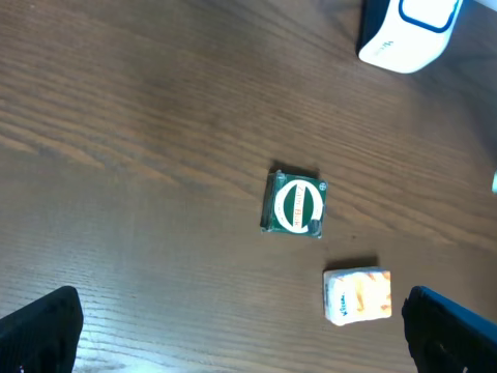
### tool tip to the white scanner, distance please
0.384 m.

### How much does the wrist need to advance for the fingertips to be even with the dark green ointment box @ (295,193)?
0.250 m.

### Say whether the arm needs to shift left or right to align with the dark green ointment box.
Right.

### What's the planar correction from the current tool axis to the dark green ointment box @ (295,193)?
0.059 m right, 0.092 m down.

